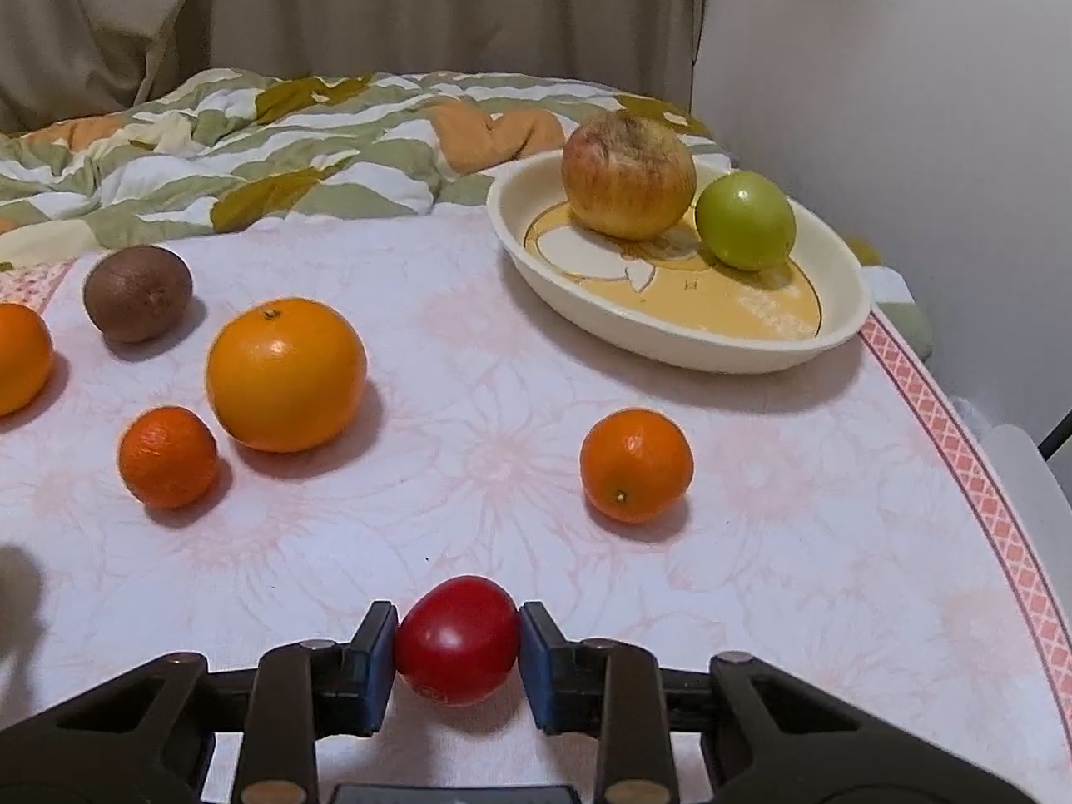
Query: which one is more distant the pink floral cloth at (x=820, y=541) or the small green fruit at (x=745, y=220)
(1) the pink floral cloth
(2) the small green fruit
Result: (2) the small green fruit
Query: which one is more distant the reddish apple at (x=628, y=175) or the red cherry tomato at (x=458, y=653)
(1) the reddish apple
(2) the red cherry tomato
Result: (1) the reddish apple
Query: The brown kiwi at (x=137, y=293) is how far from the camera?
(1) 47.8 centimeters
(2) 24.5 centimeters
(3) 182.4 centimeters
(4) 93.4 centimeters
Result: (2) 24.5 centimeters
